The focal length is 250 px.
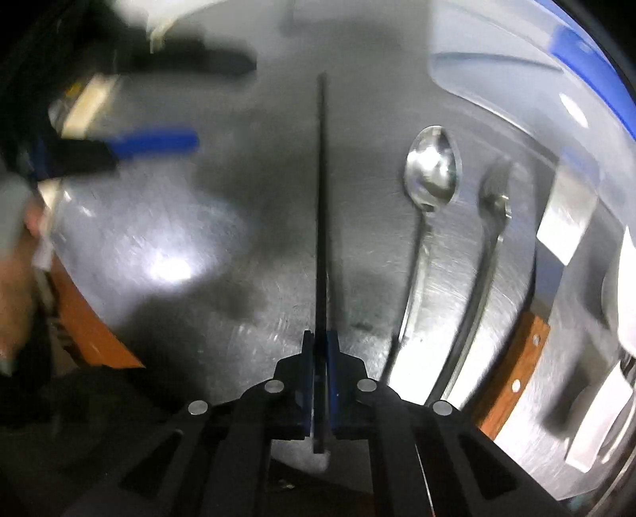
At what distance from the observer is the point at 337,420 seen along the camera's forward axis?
62mm

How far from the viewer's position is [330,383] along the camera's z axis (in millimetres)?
77

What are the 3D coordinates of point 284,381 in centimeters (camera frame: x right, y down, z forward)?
(-1.1, 3.9, 7.9)

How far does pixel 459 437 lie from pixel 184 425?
0.078m

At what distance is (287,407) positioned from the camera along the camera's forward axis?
0.220 feet

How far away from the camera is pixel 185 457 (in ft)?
0.133

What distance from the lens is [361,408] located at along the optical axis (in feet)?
0.214

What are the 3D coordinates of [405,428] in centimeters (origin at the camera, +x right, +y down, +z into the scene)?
(2.4, 4.2, 5.2)

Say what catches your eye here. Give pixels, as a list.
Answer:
- wooden handle (512,381)
- spoon (431,175)
- steel desk (167,222)
- thin black chopstick (321,207)
- fork (493,198)

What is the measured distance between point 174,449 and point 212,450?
0.44 inches

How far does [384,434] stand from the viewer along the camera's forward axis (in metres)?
0.051

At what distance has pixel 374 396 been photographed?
6.9cm

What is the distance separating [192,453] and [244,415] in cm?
2.0

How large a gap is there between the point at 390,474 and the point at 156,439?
60 millimetres

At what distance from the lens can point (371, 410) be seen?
0.208 feet
